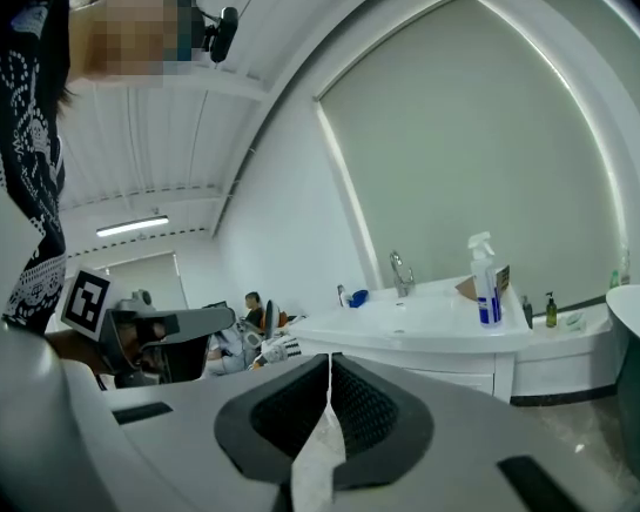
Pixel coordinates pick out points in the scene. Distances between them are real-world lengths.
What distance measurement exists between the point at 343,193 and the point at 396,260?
67.3 centimetres

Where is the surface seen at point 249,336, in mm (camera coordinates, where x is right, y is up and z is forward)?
(-695, -775, 1567)

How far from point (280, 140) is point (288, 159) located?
0.288m

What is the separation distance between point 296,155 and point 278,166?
293mm

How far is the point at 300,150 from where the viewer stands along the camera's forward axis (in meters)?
1.427

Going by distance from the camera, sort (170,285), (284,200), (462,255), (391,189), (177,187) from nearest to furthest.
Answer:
(462,255), (391,189), (284,200), (177,187), (170,285)

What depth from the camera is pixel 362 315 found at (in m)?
0.852

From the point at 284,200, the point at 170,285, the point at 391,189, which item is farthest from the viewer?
the point at 170,285

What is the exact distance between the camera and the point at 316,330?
2.532ft

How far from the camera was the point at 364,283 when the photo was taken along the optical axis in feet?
3.783

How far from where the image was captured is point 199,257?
12.420 feet

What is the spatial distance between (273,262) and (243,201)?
3.692 feet

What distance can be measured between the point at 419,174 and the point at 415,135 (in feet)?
0.847

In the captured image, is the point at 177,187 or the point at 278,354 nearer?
the point at 278,354

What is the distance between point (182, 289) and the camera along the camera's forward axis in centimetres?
346.5

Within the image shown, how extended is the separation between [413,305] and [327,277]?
2.535ft

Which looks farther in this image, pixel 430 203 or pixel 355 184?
pixel 355 184

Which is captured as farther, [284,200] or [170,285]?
[170,285]

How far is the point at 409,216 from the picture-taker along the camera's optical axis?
1039mm

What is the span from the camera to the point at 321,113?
136.2 cm

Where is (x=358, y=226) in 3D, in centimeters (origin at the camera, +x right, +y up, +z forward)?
(27.9, 21.9, 124.9)

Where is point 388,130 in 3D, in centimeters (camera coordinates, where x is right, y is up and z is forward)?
(45.0, 86.1, 102.1)

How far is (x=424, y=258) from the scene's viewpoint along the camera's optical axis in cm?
100.6
